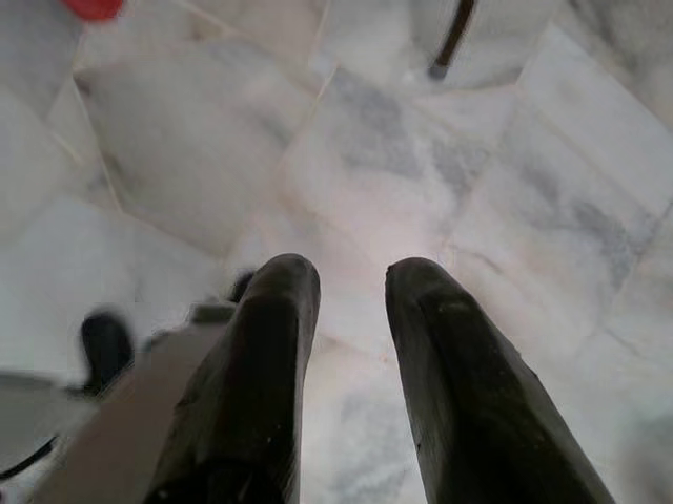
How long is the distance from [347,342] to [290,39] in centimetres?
45.6

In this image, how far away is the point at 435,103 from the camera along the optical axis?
0.630m

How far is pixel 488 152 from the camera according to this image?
0.641 meters

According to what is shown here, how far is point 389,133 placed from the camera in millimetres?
628

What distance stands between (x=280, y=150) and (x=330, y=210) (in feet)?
0.376

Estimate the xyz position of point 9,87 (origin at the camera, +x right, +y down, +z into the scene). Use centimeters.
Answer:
(-46.0, -22.0, 59.2)

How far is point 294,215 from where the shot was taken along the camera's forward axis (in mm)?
625

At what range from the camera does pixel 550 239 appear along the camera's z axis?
0.657 metres

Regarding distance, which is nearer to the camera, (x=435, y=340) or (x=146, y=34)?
(x=435, y=340)

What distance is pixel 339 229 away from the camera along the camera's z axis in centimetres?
63.0

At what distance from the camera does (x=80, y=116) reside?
23.56 inches

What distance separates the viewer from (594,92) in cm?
64.7

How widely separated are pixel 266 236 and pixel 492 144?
0.369m

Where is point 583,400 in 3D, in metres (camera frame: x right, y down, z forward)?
(0.402, 0.256, 0.680)

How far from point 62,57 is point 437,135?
55.1cm

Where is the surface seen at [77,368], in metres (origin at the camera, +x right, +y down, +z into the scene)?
(-0.384, 0.184, 0.619)

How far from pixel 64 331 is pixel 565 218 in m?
0.777

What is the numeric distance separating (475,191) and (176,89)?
0.467m

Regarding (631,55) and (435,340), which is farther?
(631,55)

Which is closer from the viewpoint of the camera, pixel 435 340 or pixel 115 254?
pixel 435 340

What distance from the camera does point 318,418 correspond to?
0.642m
